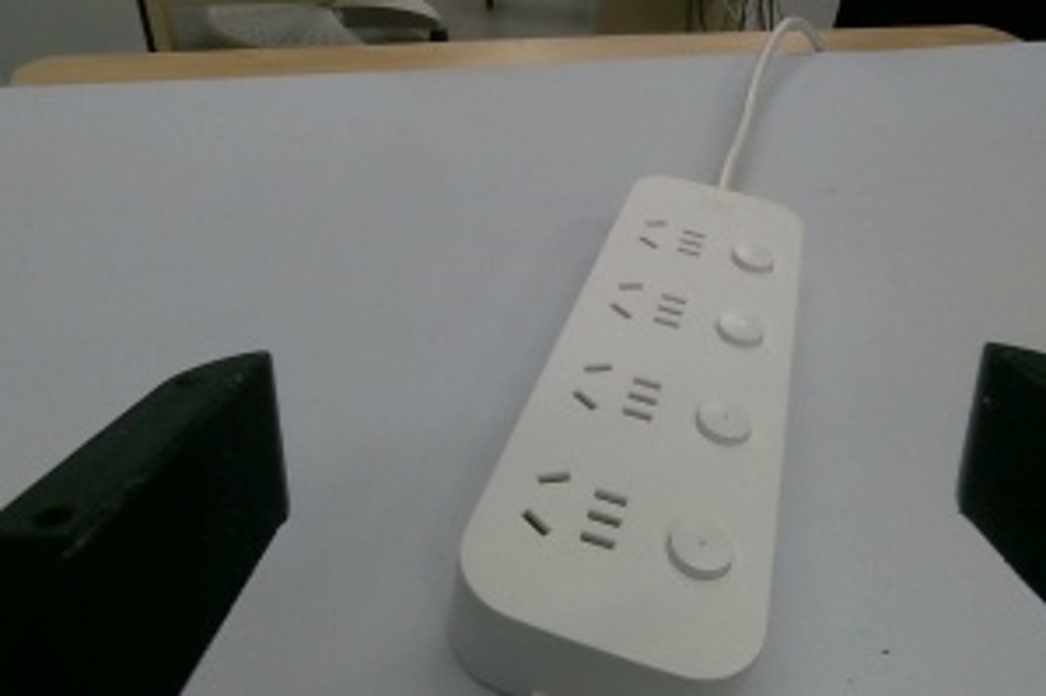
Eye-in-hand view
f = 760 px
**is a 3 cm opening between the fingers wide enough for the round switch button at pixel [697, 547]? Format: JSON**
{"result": true}

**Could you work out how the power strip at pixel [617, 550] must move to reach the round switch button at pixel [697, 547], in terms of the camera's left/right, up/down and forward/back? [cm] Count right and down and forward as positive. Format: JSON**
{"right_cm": 1.8, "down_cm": -0.1, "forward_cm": 0.0}

